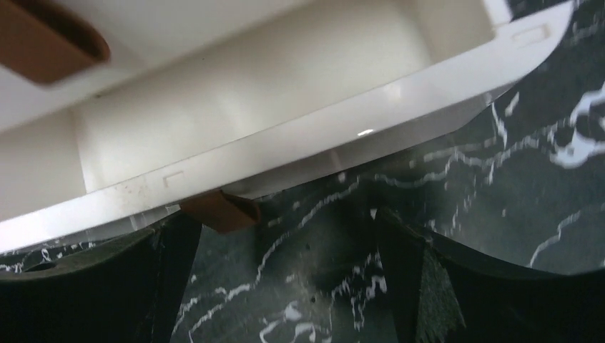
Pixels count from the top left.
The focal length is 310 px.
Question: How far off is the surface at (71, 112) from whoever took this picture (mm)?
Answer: about 213 mm

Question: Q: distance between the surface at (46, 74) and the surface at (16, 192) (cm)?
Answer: about 12.7 cm

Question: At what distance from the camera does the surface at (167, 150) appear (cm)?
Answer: about 19.8 cm

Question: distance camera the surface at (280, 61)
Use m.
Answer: about 0.184 m

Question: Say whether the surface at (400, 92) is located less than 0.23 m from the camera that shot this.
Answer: yes

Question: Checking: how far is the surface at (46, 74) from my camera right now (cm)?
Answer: about 8.4 cm

